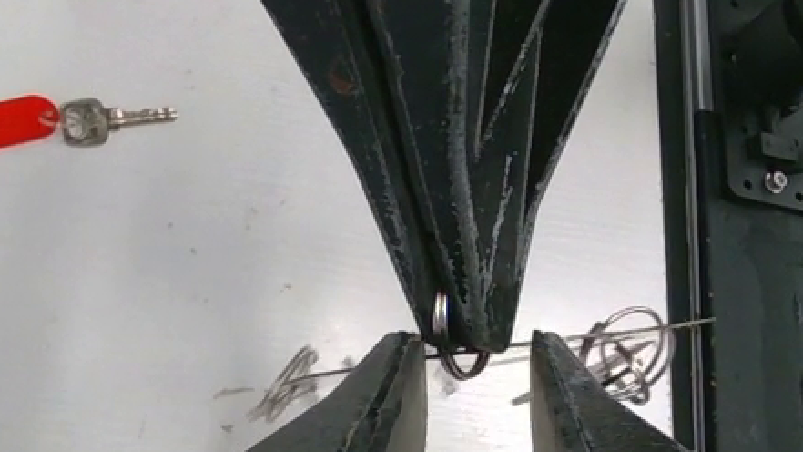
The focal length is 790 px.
### Direction to move the small metal key so it's aligned with the gripper (right/left, image frame)?
right

### Advancing 10 centimetres: do the gripper fingertips stop short of the small metal key? Write 1 for yes and 0 for no.
1

